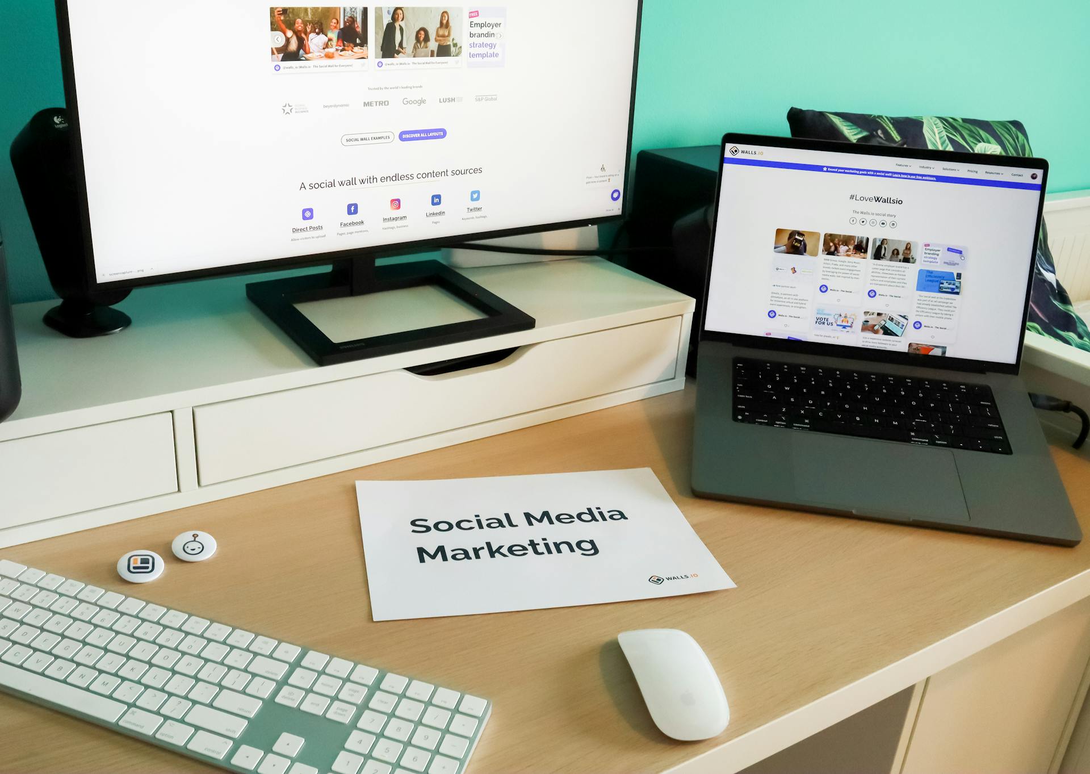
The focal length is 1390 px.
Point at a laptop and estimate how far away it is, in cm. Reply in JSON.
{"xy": [875, 337], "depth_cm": 134.7}
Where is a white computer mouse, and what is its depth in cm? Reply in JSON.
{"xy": [676, 682], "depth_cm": 98.2}
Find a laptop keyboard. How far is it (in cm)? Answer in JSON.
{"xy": [868, 406], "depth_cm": 129.9}
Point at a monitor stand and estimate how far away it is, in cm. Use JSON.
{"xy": [381, 281], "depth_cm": 133.2}
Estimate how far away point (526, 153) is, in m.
1.309
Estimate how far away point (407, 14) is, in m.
1.195
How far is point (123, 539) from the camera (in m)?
1.104
